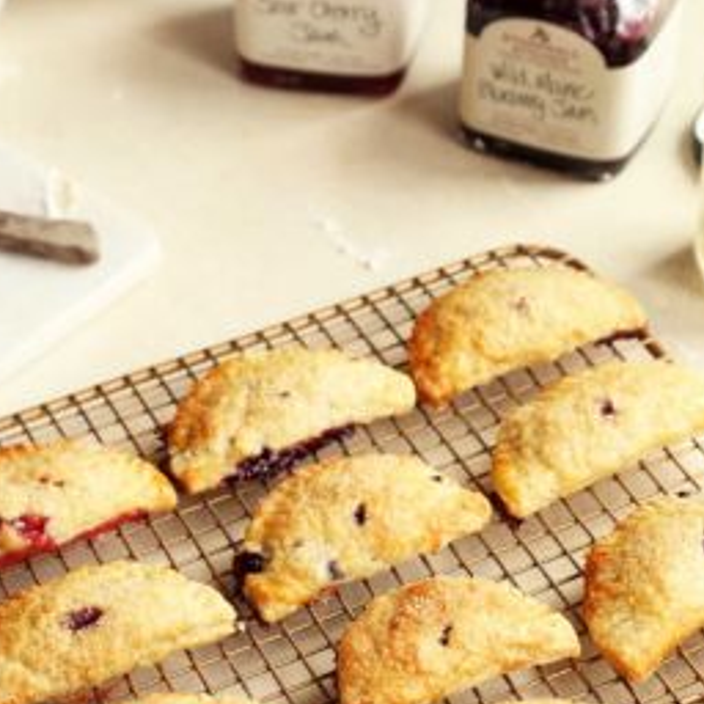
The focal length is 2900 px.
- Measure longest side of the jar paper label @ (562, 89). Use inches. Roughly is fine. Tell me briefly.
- The longest measurement of the jar paper label @ (562, 89) is around 3 inches.
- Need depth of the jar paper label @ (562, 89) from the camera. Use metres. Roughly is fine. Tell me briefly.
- The jar paper label @ (562, 89) has a depth from the camera of 1.09 metres.
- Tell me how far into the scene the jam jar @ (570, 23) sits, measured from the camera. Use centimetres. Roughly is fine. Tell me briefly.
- In this image, the depth of the jam jar @ (570, 23) is roughly 107 centimetres.
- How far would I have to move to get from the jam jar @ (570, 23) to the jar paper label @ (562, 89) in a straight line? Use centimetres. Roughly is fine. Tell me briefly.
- As the crow flies, the jam jar @ (570, 23) to the jar paper label @ (562, 89) is 3 centimetres.
